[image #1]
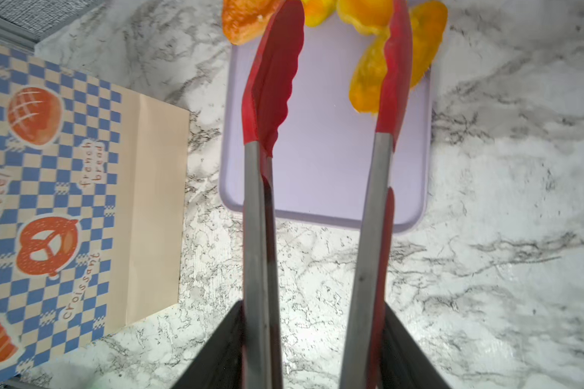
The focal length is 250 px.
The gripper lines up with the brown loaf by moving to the left.
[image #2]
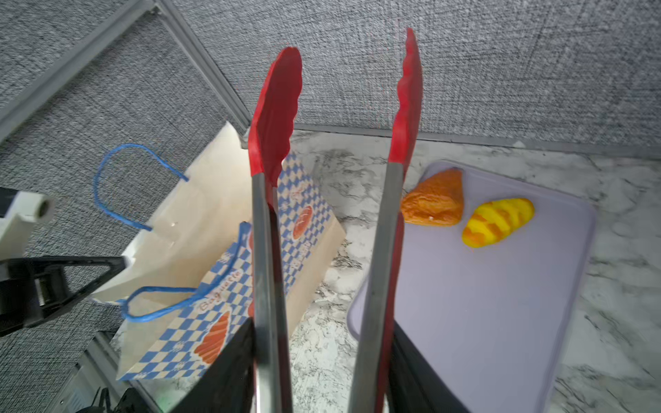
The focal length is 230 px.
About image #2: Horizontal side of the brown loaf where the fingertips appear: left
